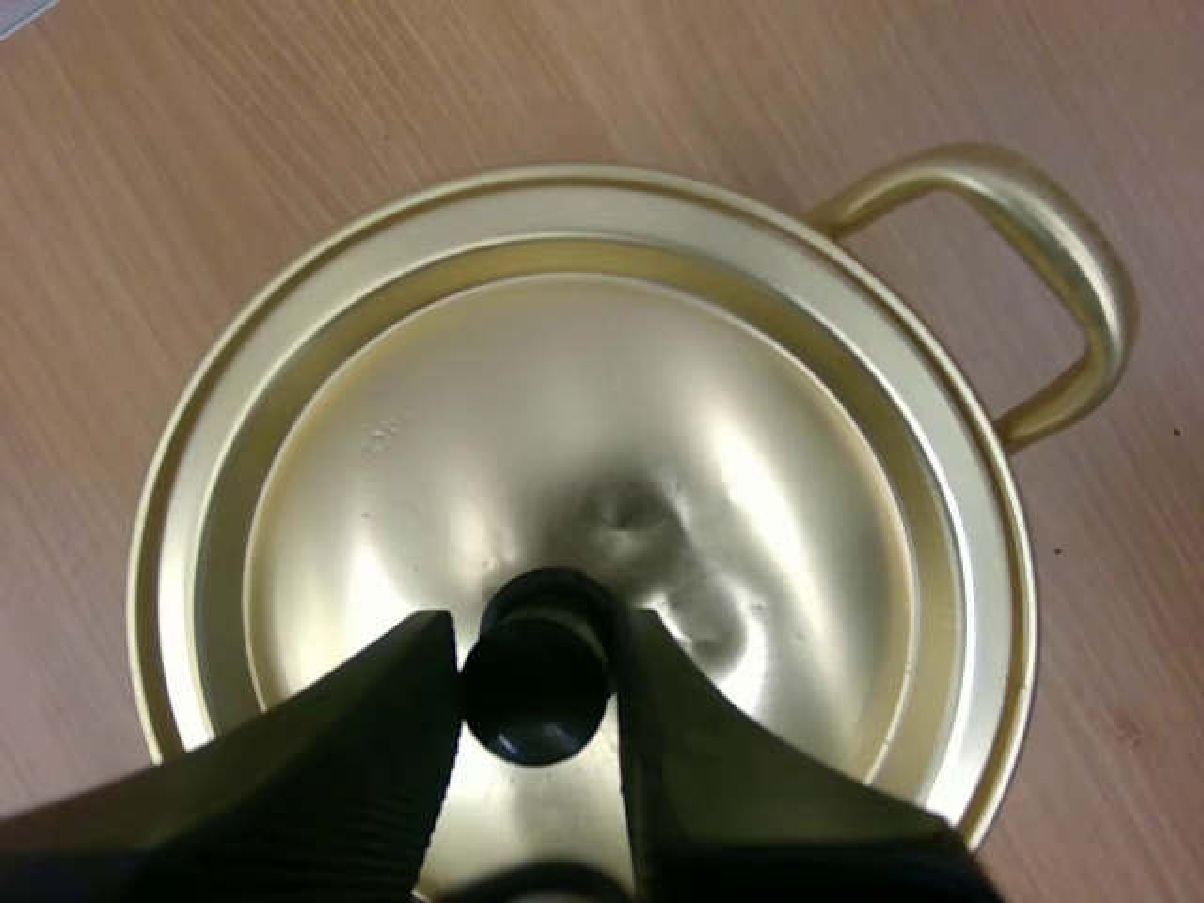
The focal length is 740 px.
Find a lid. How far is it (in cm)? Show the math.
Pixel: (616, 375)
Opposite edges: (166, 437), (1021, 529)
Size in pixels = sqrt((1021 - 166)**2 + (529 - 437)**2) = 860 px
Actual size ~ 16.2 cm
Depth = focal length * actual size / size in pixels = 740 * 16.2 / 860 = 13.9 cm
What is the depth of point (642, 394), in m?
0.142
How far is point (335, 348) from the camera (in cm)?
14.4
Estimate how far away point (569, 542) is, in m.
0.147
